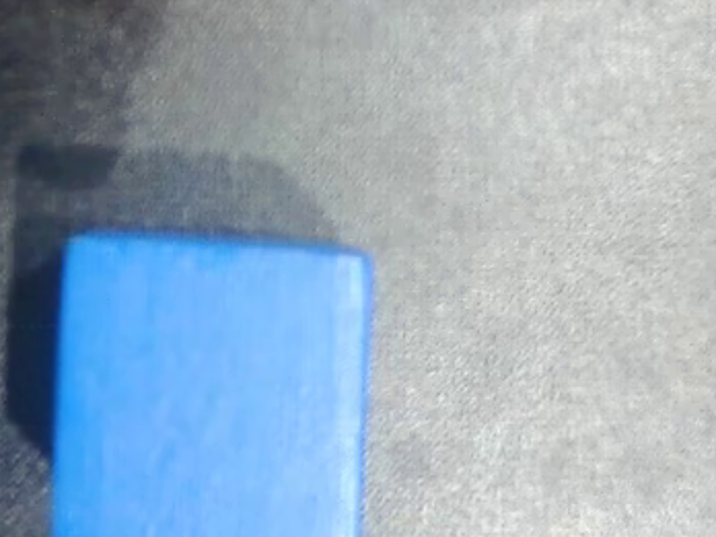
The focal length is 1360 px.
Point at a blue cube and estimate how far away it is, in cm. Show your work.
Position in the image: (208, 398)
Endpoints: (54, 392), (366, 405)
Span in the image = √((366 - 54)² + (405 - 392)²) = 312 px
Actual span ≈ 2.9 cm
Distance from the camera = focal length × actual span / span in the image = 1360 × 2.9 / 312 = 12.6 cm
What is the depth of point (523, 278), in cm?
15.9
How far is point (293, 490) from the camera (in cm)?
12.4
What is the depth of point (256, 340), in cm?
12.7
